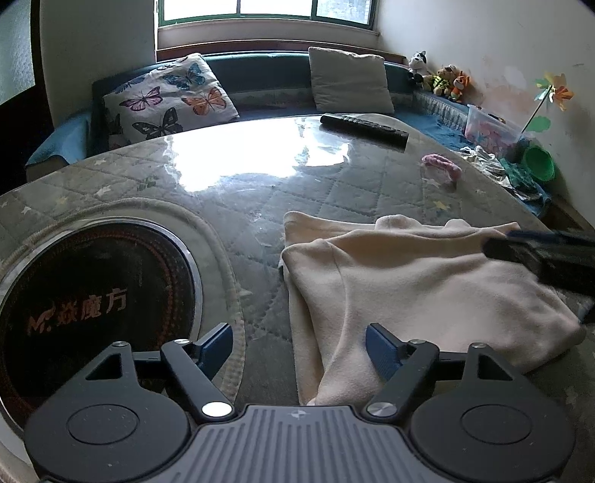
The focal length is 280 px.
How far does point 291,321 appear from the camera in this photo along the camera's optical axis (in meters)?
0.182

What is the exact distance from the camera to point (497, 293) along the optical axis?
0.180 m

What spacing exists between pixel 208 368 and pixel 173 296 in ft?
0.353

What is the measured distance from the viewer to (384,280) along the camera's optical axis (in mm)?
190

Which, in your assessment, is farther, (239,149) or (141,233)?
(239,149)

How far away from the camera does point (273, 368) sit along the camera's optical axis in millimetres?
160

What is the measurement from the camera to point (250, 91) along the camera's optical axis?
1554mm

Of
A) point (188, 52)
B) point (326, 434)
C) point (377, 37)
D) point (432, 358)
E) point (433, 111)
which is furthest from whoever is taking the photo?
point (377, 37)

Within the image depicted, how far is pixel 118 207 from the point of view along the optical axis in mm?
276

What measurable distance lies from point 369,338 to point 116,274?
20.7 cm

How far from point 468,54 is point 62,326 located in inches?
95.55

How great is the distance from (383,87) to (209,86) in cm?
116.4

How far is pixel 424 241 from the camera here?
0.220m

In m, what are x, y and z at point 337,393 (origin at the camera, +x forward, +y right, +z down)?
(0.123, 0.020, 0.074)

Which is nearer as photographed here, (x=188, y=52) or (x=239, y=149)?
(x=239, y=149)

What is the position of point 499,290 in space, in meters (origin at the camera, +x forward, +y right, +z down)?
(0.183, 0.162, 0.036)

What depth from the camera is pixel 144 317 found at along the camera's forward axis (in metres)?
0.181

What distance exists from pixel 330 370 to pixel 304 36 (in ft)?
8.818

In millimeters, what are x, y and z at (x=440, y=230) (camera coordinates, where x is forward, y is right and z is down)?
(234, 129, -11)

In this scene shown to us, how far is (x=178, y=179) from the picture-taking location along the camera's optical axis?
32.0cm

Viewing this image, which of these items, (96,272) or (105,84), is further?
(105,84)

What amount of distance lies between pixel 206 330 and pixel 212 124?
1.329 meters

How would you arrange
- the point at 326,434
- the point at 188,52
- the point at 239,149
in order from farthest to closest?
the point at 188,52 → the point at 239,149 → the point at 326,434
